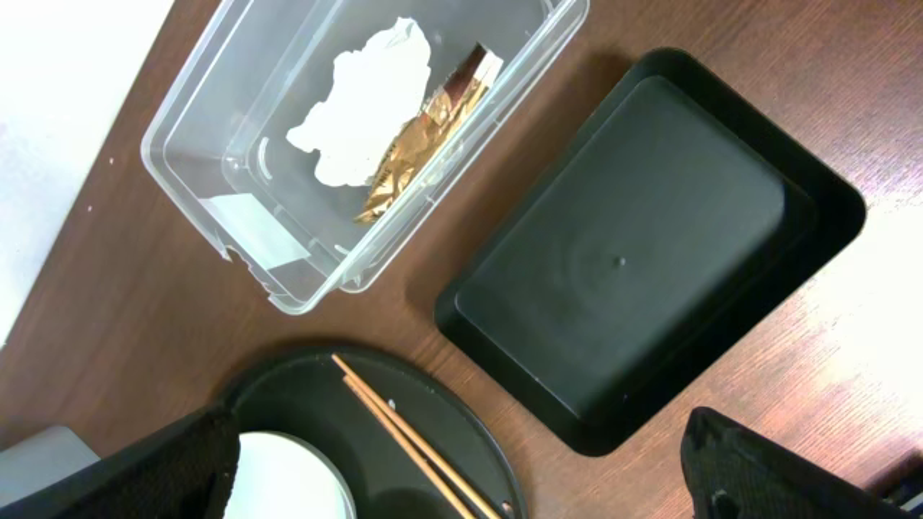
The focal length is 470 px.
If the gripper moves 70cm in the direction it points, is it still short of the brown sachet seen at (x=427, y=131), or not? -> no
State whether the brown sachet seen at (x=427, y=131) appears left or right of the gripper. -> left
